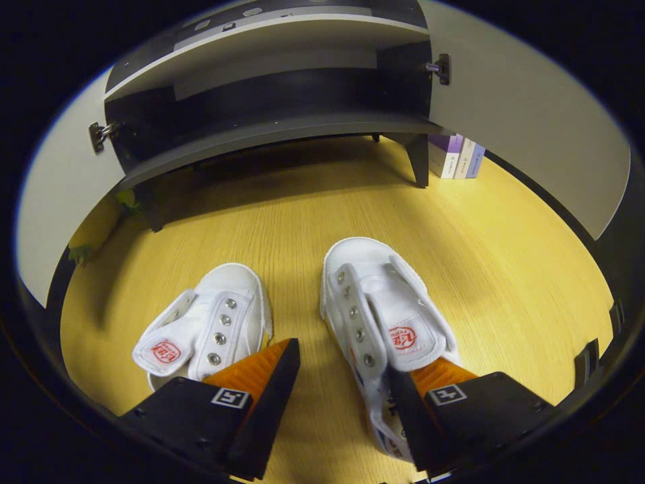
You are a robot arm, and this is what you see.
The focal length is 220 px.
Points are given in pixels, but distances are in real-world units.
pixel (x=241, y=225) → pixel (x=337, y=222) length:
0.14 meters
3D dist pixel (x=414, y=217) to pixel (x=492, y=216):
0.15 meters
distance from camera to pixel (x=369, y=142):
0.50 meters
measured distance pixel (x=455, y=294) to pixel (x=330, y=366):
0.15 meters
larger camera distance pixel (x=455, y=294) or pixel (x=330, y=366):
pixel (x=455, y=294)
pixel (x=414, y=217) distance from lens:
0.28 meters
